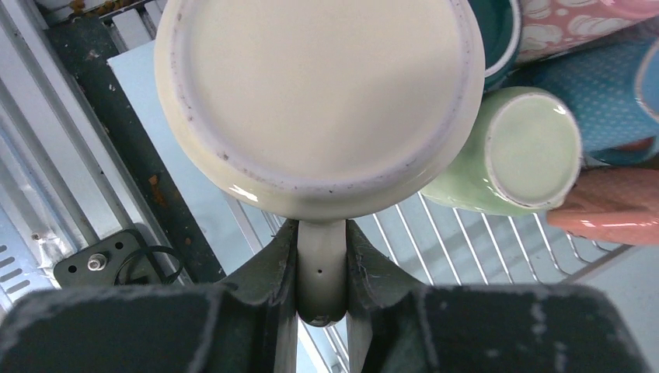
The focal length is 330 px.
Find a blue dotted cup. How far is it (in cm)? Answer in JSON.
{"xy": [602, 79], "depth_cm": 20.9}
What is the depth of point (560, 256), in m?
0.36
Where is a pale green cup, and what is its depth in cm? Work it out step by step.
Location: (511, 174)
Edge pixels: (481, 211), (556, 99)
Size in pixels = √((556 - 481)² + (211 - 99)²) = 135 px
Physical size ≈ 8.3 cm
Distance from the camera = focal length × physical size / size in pixels = 330 × 8.3 / 135 = 20.3 cm
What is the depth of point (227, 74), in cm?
8.9
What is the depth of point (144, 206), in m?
0.29
